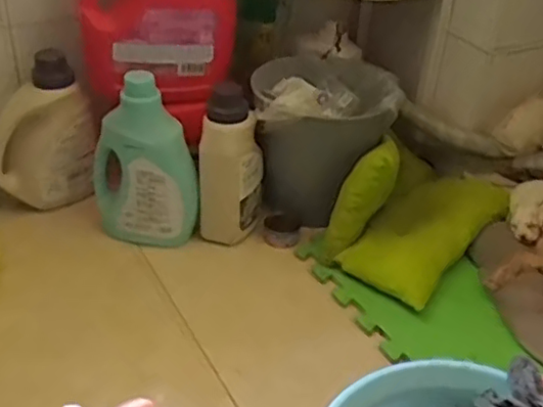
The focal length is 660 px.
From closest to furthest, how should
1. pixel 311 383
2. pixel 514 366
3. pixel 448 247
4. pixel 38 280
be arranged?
pixel 514 366, pixel 311 383, pixel 38 280, pixel 448 247

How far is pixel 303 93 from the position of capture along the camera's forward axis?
1.205 m

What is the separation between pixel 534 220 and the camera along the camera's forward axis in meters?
1.134

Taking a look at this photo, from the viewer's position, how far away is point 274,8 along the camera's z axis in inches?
50.23

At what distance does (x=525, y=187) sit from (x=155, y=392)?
0.794 m

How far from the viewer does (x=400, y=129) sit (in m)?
1.350

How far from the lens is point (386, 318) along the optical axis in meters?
1.012

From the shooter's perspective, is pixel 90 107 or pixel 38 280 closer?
pixel 38 280

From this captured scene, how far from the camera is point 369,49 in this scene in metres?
1.445

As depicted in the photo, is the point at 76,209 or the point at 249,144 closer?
the point at 249,144

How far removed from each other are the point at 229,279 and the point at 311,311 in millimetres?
149

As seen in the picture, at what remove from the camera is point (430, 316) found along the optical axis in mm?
1018

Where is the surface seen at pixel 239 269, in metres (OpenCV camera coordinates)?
(-0.054, 0.112, 1.123)

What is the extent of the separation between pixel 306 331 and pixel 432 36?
0.674m

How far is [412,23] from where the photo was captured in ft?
4.322

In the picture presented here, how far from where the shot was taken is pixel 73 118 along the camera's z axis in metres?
1.160

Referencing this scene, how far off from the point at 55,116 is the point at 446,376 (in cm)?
77.6

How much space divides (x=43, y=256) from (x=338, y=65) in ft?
2.092

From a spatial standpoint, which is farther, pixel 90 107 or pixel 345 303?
pixel 90 107

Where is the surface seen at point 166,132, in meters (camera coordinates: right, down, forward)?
(-0.167, -0.113, 1.053)

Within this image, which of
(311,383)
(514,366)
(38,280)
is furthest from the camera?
(38,280)

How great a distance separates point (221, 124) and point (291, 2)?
14.17 inches

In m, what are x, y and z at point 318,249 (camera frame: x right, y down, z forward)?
(0.082, 0.079, 1.136)
